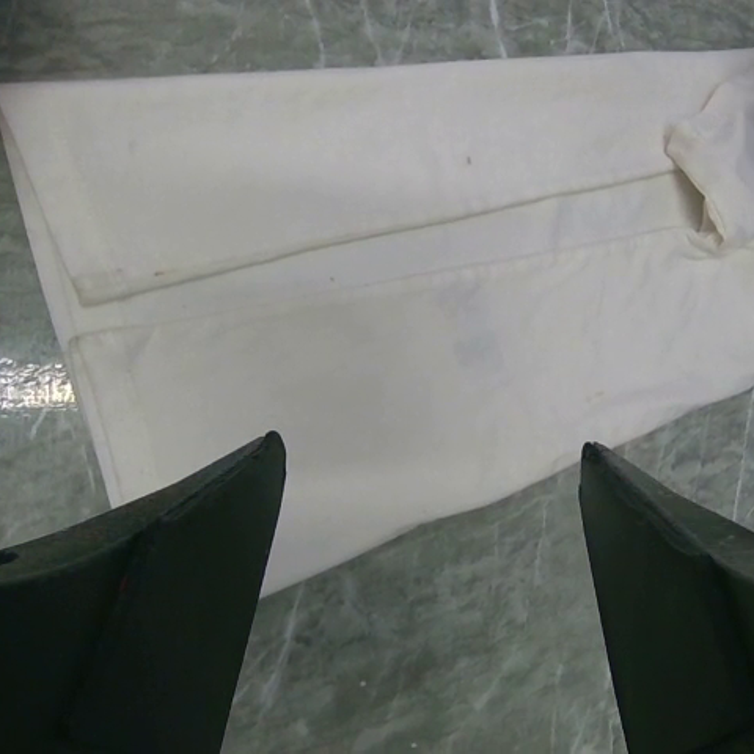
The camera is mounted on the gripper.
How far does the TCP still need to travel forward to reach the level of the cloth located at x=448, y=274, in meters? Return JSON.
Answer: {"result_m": 0.192}
